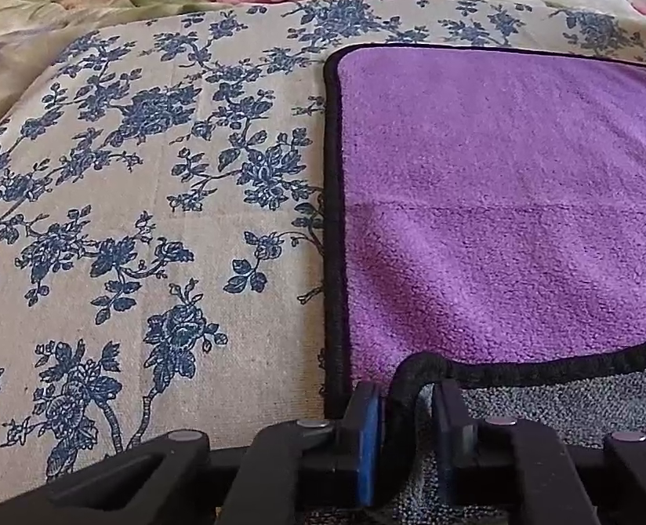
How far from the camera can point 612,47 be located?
424mm

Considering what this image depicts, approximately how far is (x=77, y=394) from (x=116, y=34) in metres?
0.348

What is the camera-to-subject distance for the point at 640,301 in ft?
0.670

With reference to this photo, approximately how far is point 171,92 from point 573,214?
24.6 cm

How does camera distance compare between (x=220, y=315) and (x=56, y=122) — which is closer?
(x=220, y=315)

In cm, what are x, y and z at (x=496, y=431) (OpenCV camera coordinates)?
(3.0, 3.0, 9.8)

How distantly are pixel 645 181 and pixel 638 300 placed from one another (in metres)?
0.093

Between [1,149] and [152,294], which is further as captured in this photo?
[1,149]

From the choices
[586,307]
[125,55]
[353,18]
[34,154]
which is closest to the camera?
[586,307]

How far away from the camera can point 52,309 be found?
0.213m

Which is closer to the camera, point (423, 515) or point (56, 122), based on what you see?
point (423, 515)

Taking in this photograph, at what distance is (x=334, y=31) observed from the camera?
0.419 meters

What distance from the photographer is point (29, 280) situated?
0.226 m

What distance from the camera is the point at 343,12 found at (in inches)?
17.51

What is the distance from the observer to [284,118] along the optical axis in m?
0.316

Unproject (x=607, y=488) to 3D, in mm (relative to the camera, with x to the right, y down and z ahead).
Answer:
(45, 37, 81)

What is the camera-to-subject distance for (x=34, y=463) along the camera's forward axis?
164mm

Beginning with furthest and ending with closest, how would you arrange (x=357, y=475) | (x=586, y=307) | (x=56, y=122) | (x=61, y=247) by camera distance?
(x=56, y=122) → (x=61, y=247) → (x=586, y=307) → (x=357, y=475)

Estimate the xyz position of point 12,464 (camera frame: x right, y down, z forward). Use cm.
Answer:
(-10.3, 6.4, 16.3)

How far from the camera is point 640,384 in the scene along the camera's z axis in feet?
0.558

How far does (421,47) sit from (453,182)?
169 millimetres

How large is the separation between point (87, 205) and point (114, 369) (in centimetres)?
10.2

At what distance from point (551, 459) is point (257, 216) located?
7.41 inches
